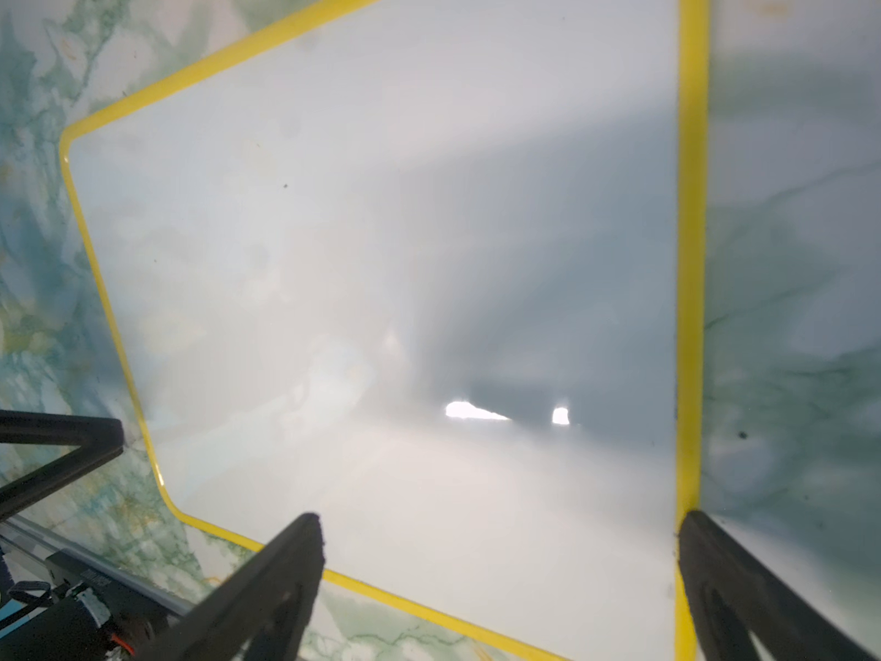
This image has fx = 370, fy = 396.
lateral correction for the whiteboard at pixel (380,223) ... left
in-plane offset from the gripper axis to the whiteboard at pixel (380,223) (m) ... left 0.037, up 0.060
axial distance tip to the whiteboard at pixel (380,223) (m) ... 0.064
